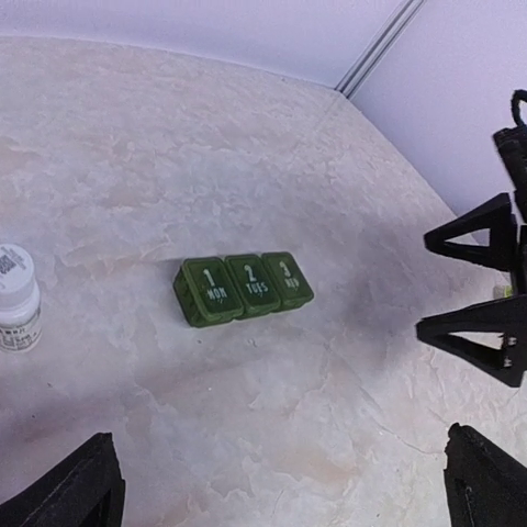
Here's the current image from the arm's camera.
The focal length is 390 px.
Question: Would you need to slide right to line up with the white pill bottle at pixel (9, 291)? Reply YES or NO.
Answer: NO

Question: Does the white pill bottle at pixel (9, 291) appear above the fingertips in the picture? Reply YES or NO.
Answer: YES.

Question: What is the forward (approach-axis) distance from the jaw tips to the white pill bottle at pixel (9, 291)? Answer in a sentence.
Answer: In the gripper's forward direction, the gap from the tips to the white pill bottle at pixel (9, 291) measures 4.6cm.

